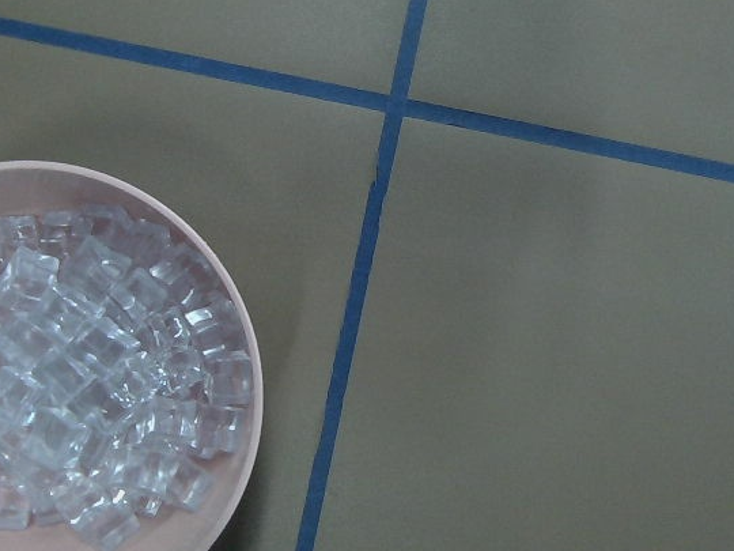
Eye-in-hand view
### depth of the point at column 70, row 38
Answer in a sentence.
That's 360 mm.

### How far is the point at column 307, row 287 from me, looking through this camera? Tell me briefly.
Roughly 362 mm from the viewpoint.

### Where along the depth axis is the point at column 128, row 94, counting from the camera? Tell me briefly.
About 361 mm from the camera.

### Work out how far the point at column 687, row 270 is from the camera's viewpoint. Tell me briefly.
364 mm.

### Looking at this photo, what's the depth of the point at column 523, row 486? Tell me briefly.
Depth: 364 mm.

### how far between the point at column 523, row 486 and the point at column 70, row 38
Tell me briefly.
Roughly 368 mm.

